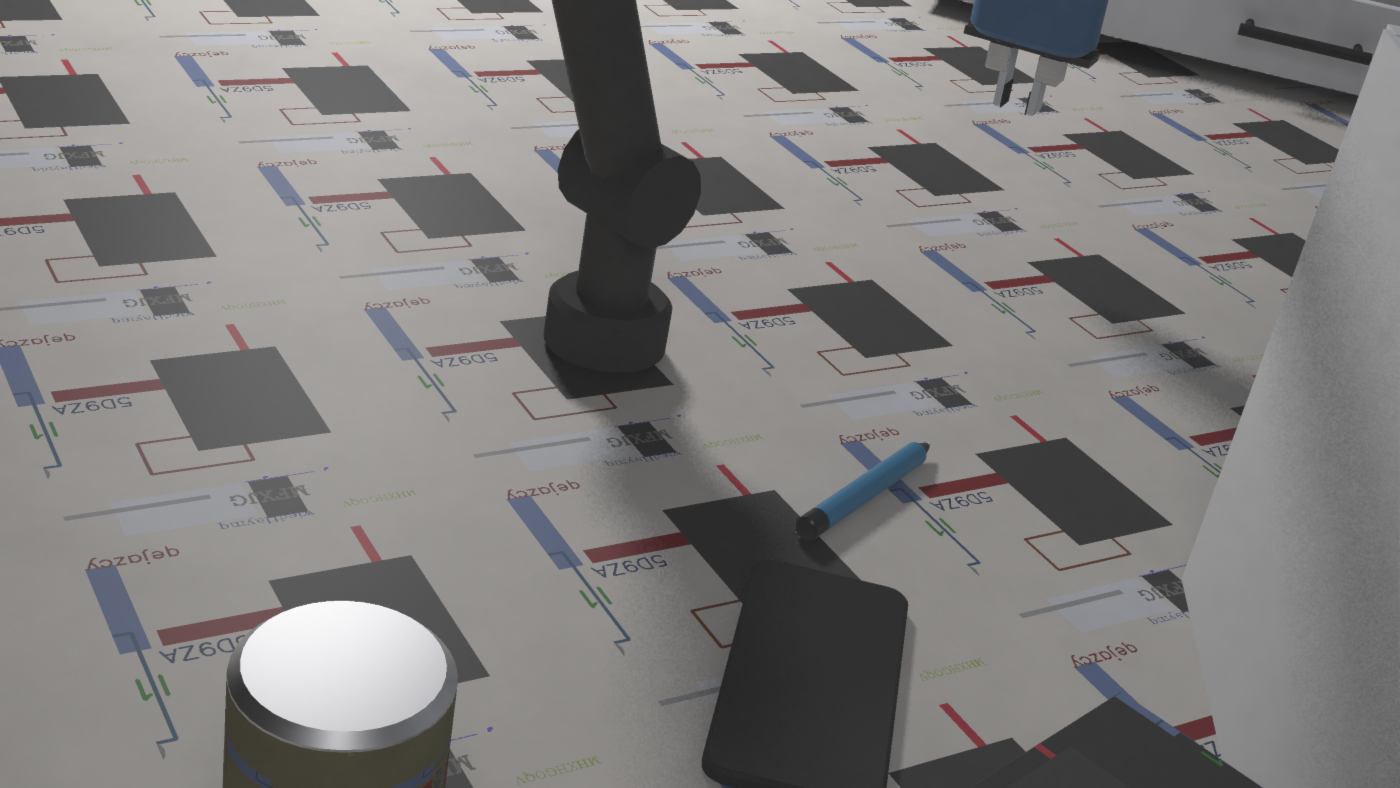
Depth reading at the spot at x=817, y=90?
Answer:
I'd estimate 1461 millimetres.
How far from the camera would you say the phone at pixel x=808, y=683 is?
Answer:
About 763 millimetres.
Given the spot at x=288, y=61 and the marker at pixel x=860, y=491, return the one closer to the camera.
Answer:
The marker at pixel x=860, y=491.
Roughly how far is the spot at x=1393, y=759 from the phone at pixel x=808, y=683 in the actual scene?
Answer:
Just about 253 millimetres.
Which is nearer in depth, the spot at x=1393, y=759 or the spot at x=1195, y=525?
Answer:
Looks like the spot at x=1393, y=759.
Measure how far the spot at x=288, y=61 and the marker at pixel x=860, y=491 are from each other.
Answer:
Roughly 652 millimetres in a straight line.
please estimate depth for the spot at x=638, y=107
Answer:
Looks like 910 millimetres.
